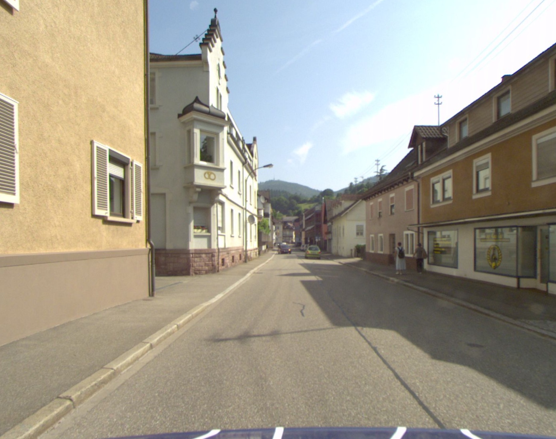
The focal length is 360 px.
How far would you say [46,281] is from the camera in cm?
594

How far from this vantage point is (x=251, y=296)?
1172 cm

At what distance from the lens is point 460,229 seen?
1534 cm

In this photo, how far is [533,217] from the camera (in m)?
9.72

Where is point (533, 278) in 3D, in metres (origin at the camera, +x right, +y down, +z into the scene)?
(8.17, 1.91, 11.39)

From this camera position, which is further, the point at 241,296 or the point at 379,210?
the point at 379,210

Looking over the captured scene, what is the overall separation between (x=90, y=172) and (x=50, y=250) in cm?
192

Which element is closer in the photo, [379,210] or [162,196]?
[162,196]

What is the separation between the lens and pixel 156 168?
18.1 m

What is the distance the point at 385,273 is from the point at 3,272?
18401 millimetres

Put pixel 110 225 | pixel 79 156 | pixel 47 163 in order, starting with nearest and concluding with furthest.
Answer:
pixel 47 163 → pixel 79 156 → pixel 110 225

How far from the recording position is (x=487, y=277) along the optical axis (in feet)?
43.3

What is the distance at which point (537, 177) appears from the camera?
10854 mm

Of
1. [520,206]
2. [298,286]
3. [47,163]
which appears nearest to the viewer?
[47,163]

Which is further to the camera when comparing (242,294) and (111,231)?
(242,294)

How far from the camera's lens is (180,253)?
1778cm

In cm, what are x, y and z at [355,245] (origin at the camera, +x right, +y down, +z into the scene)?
(906, 320, 4237)

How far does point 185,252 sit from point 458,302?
12.3 metres

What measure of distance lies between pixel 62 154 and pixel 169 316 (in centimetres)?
379

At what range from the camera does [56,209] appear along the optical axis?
636 centimetres

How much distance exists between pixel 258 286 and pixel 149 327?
311 inches

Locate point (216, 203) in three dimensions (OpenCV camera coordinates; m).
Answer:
(-3.17, -0.76, 18.64)

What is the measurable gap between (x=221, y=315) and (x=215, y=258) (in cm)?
1029
